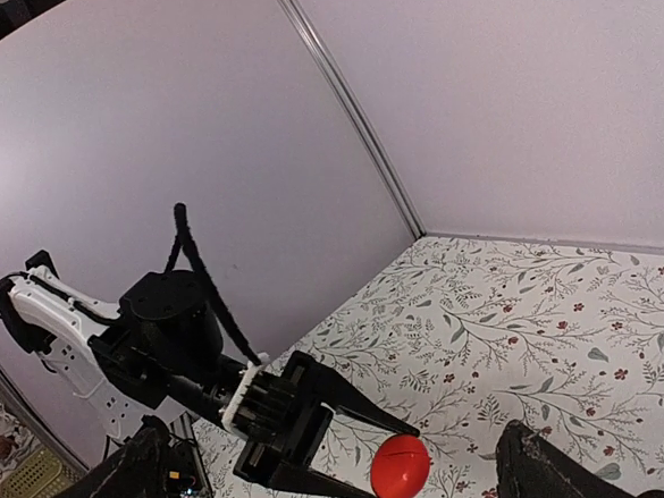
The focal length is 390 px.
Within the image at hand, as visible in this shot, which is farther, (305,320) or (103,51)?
(305,320)

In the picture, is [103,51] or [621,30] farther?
[103,51]

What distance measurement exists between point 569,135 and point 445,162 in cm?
30.4

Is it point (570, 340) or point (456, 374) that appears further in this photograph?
point (456, 374)

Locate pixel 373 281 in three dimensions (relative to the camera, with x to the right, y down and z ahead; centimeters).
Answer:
(9.6, 7.5, 88.4)

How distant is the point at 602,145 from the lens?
1.529 ft

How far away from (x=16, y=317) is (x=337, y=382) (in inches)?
16.31

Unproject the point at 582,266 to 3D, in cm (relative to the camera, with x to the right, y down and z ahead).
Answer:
(40.0, 2.6, 52.9)

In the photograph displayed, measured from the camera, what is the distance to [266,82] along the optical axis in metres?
0.820

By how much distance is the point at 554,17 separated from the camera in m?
0.407

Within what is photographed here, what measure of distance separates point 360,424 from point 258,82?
2.383 ft

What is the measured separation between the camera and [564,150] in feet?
1.731

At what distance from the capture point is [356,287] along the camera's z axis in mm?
962

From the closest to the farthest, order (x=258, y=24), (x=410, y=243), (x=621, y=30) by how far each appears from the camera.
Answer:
1. (x=621, y=30)
2. (x=258, y=24)
3. (x=410, y=243)

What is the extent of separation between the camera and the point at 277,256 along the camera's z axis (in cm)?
86.4

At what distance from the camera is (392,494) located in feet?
0.684

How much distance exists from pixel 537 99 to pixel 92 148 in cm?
81.8

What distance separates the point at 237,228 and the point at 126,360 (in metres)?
0.543

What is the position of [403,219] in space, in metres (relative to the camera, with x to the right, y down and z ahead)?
(0.190, -0.078, 1.014)

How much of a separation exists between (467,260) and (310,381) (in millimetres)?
575

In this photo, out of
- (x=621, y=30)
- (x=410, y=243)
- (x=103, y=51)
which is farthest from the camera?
(x=410, y=243)

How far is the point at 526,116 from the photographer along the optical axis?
0.555 meters

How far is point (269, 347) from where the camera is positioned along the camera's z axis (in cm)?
86.6
